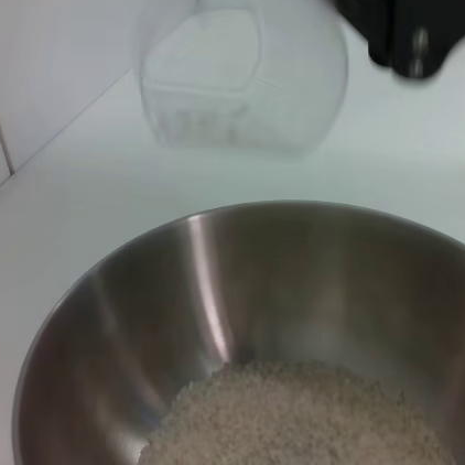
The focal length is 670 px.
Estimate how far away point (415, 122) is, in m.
0.580
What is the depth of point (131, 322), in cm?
33.4
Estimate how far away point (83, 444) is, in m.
0.297
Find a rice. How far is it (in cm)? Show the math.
Position in the image: (301, 421)
Edges: (168, 414), (422, 414)
Size in the image = 422 - 168 = 254 px
Physical size ~ 12.7 cm
Depth = focal length * physical size / size in the image = 670 * 12.7 / 254 = 33.5 cm
